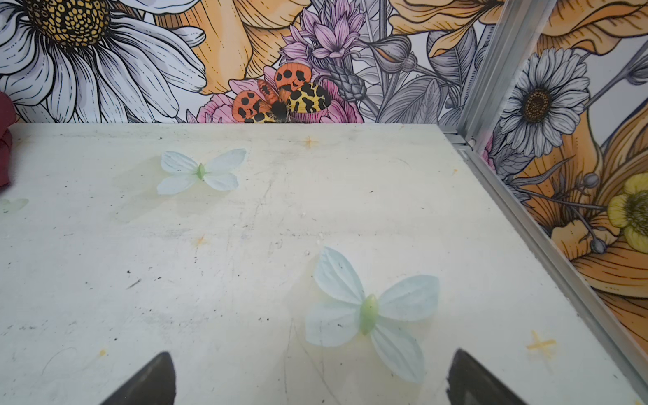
Q: Tell me how far into the scene the spot at pixel column 537, row 47 sits, measured from the camera. Answer in centimetres. Answer in a sentence.
A: The camera is separated from the spot at pixel column 537, row 47 by 36.6 cm.
Q: Check whether the spot at pixel column 230, row 233 lies at a greater depth than the spot at pixel column 214, row 65. True or false?
A: False
Q: Is the spot at pixel column 155, row 92 in excess of 60 cm from the lens? True or false?
A: False
Q: What's the camera depth reading for the spot at pixel column 6, row 396, in centimetres? Answer in a sentence.
A: The estimated depth of the spot at pixel column 6, row 396 from the camera is 15.6 cm.
Q: At what distance from the camera does the spot at pixel column 89, row 364 appear, in centimetres? Answer in a sentence.
A: Looking through the camera, the spot at pixel column 89, row 364 is about 17.2 cm away.
